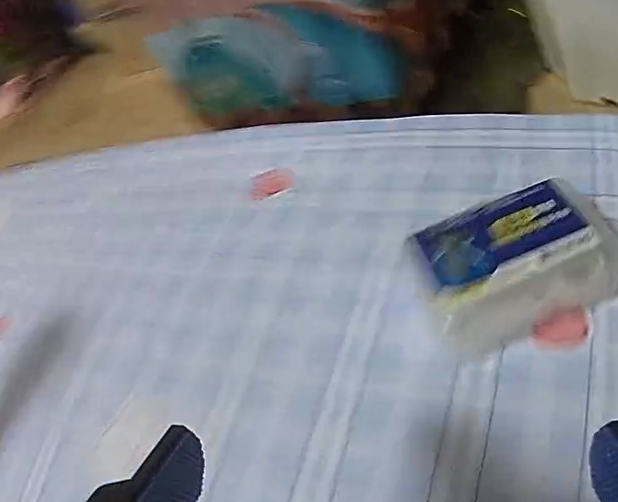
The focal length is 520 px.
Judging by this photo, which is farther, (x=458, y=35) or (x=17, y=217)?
(x=17, y=217)

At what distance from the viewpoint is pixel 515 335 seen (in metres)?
0.19

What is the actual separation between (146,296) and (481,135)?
0.20 meters

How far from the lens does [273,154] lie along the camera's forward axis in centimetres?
32.5

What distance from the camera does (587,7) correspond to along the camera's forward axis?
0.23 metres

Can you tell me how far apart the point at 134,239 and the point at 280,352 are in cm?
15.0

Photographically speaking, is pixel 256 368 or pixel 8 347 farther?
pixel 8 347

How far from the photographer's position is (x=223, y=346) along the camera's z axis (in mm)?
239

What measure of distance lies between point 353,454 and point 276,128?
0.752 ft

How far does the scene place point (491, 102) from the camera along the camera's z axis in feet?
1.06

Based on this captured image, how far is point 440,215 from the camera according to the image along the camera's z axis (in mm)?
244

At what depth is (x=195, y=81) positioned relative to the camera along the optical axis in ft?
1.22

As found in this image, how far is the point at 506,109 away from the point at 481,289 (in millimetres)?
187

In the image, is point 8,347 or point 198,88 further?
point 198,88

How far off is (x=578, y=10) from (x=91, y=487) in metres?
0.35

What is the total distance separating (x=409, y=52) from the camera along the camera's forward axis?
1.006ft

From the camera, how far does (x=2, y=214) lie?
44.7 centimetres

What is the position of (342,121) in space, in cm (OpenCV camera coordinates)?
(2.0, -8.6, 33.9)

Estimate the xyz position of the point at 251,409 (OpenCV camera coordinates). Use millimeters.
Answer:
(-25, 65, 211)

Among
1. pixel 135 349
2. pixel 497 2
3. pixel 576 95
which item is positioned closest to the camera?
pixel 135 349

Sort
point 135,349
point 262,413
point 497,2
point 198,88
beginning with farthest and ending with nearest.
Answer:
point 497,2
point 198,88
point 135,349
point 262,413

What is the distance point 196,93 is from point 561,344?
0.31 meters

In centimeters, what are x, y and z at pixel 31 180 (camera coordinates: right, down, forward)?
(-27.9, -7.3, 46.5)
